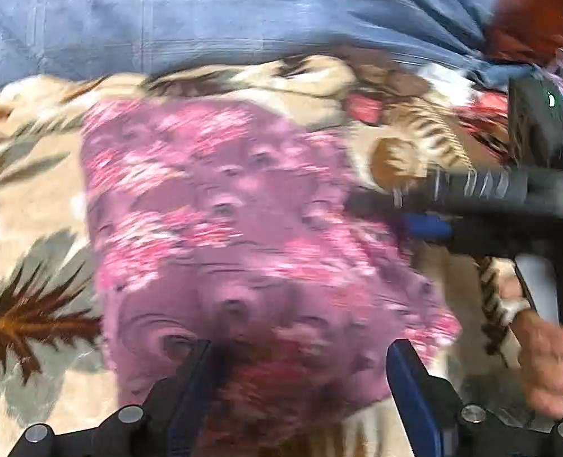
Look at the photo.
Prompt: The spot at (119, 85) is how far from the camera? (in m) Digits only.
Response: 0.385

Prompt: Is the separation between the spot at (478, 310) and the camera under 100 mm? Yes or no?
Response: No.

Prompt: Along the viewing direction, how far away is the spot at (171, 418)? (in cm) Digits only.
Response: 7.6

